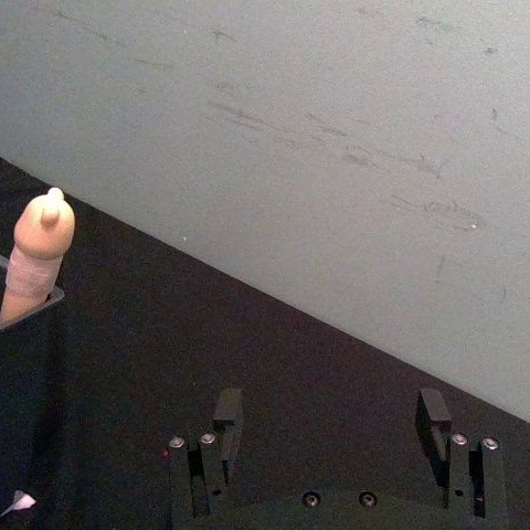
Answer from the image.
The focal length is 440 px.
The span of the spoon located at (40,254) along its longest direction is 4.4 cm.
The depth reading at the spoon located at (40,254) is 14.2 cm.
